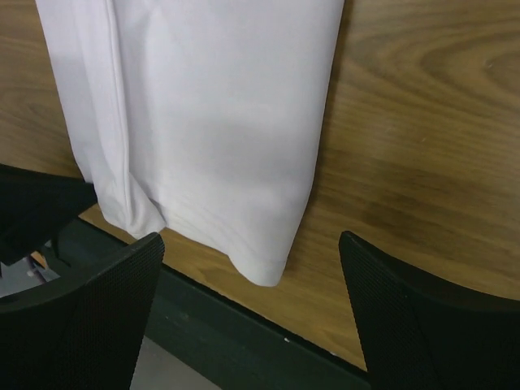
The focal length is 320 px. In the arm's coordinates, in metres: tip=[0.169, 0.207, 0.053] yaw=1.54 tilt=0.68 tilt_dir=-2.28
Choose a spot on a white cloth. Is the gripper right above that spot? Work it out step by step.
White cloth: pixel (192, 99)
Going straight down, the gripper lands at: (288, 205)
Offset right in the picture: about -0.065 m
Offset up in the picture: about 0.053 m
Picture right, in the arm's axes = (cos(yaw), sin(yaw)) = (cos(1.54), sin(1.54)) = (0.031, 1.000)
Picture up, in the arm's axes = (-sin(yaw), cos(yaw)) = (-1.000, 0.031)
Move = offset right * picture right + offset up * picture up = -0.065 * (0.031, 1.000) + 0.053 * (-1.000, 0.031) = (-0.055, -0.063) m
Target = tip + move = (0.169, 0.207) + (-0.055, -0.063) = (0.114, 0.144) m
Distance to move = sqrt((-0.055)^2 + (-0.063)^2) = 0.084 m
Lined up (within 0.02 m)? 0.084 >= 0.02, so no
